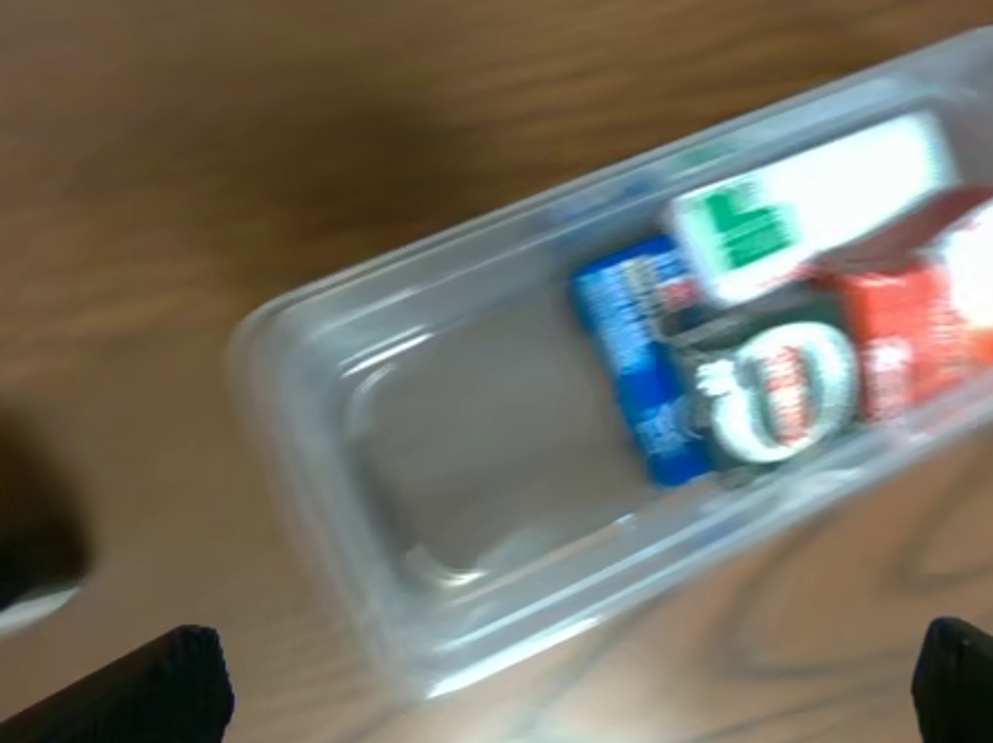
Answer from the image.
Q: Operator question: is the blue packet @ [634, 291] to the gripper's left in this view?
A: nope
Q: Along the approach axis only, how far from the fingertips to the blue packet?
A: Around 227 millimetres forward.
